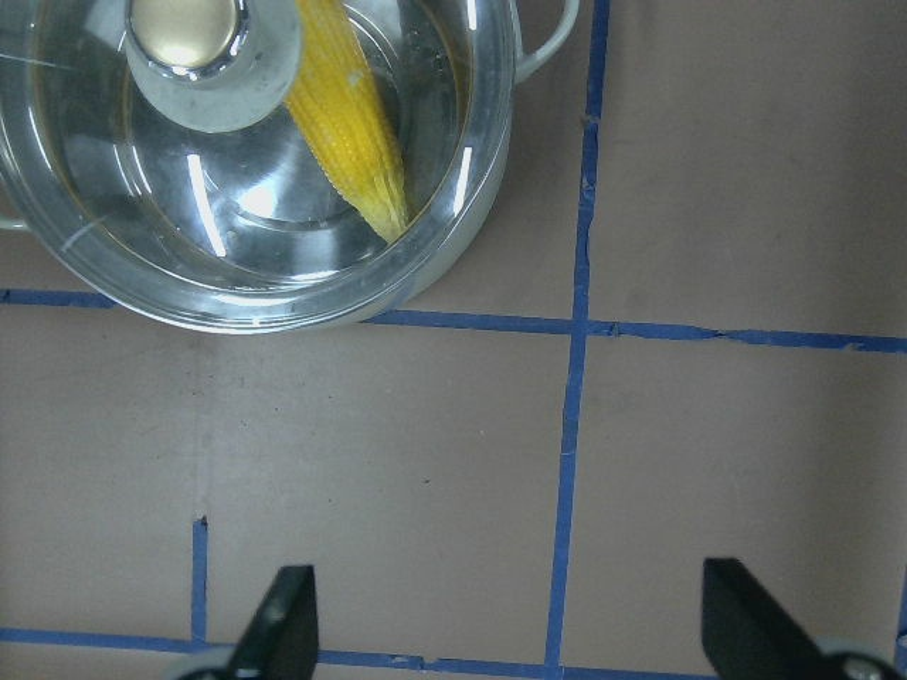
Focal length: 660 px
Determine the axial distance between the fingertips and the pot at column 468, row 214. Answer in centimeters. Tell me briefly.
Answer: 15.3 centimeters from the fingertips.
How far left/right must the TCP travel to sit in line with the pot at column 468, row 214 (centimeters)? Tell me briefly.
Answer: My estimate is 0.7 centimeters left.
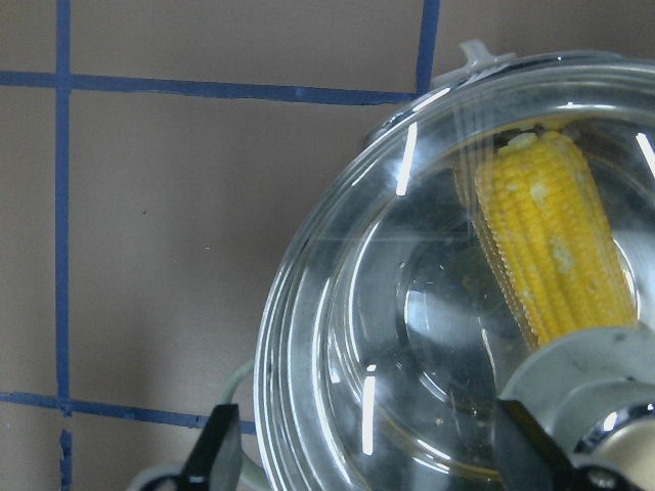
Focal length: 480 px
How far left/right must the TCP travel to sit in line with the knob at column 600, row 408 (centimeters)? Tell me briefly.
Answer: My estimate is 6.3 centimeters right.
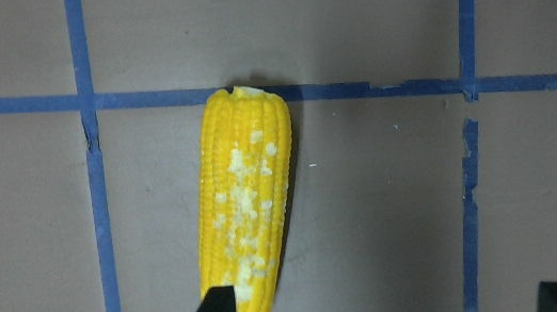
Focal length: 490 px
How far left/right must the TCP travel to sit in line with the corn (centimeters)? Tell me briefly.
Answer: My estimate is 6.6 centimeters left.
